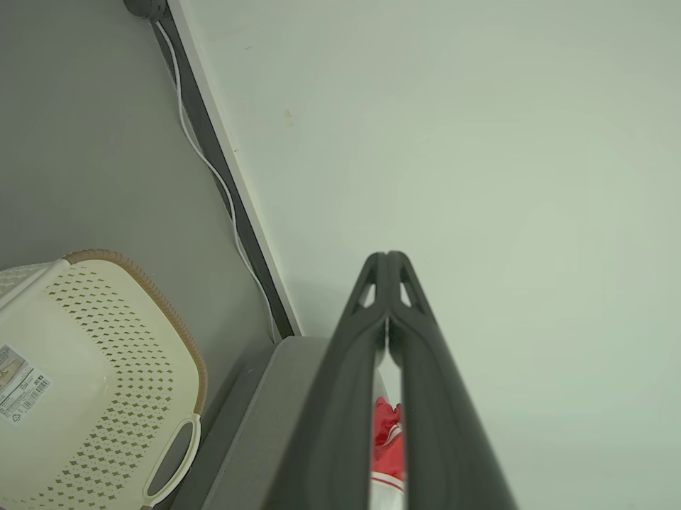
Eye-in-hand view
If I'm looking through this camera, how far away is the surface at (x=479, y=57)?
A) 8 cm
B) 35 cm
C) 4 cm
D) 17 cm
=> B
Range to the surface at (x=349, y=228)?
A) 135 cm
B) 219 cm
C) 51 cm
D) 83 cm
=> C
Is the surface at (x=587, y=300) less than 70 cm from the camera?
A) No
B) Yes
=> B
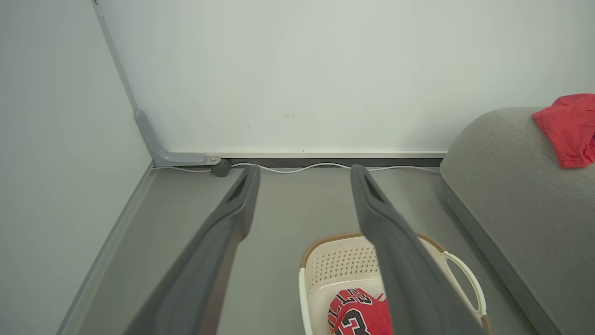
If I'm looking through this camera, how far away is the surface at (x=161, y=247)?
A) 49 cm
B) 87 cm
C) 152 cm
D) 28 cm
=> A
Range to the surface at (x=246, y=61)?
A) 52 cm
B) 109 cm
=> A
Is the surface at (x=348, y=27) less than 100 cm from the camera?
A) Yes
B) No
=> A
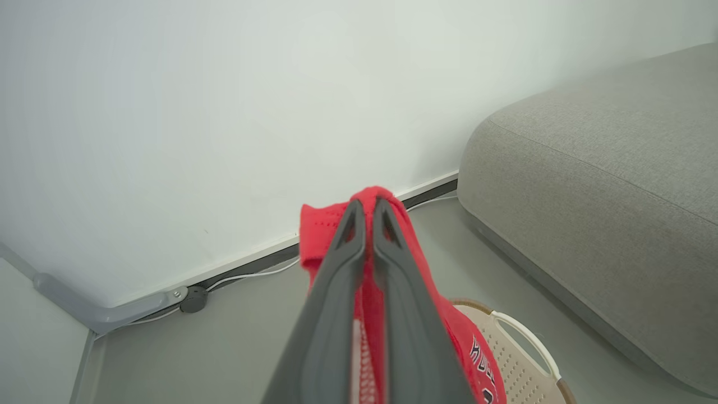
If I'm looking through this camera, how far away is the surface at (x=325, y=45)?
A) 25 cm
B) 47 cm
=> B
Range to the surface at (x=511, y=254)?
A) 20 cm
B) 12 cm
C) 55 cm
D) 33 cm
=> C
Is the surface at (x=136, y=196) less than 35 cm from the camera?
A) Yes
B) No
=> B
